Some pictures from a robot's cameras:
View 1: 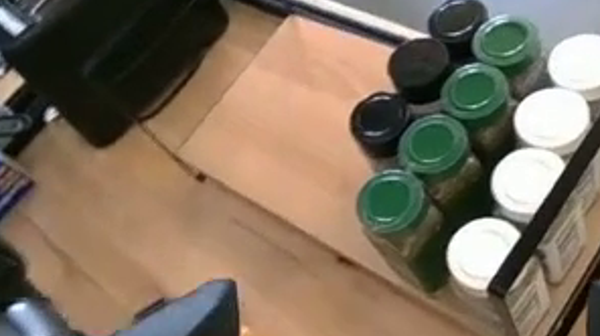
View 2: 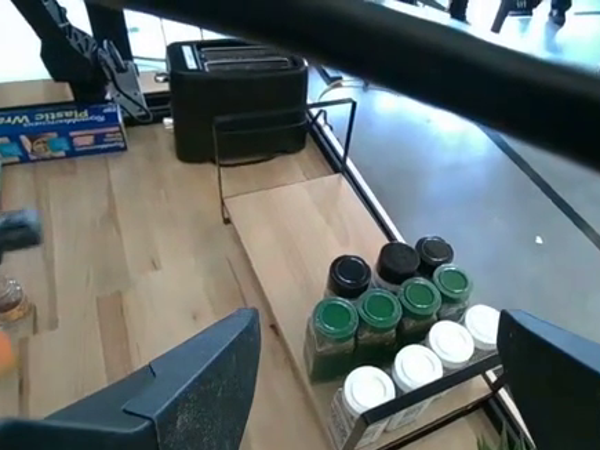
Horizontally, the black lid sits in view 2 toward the right.
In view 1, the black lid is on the right.
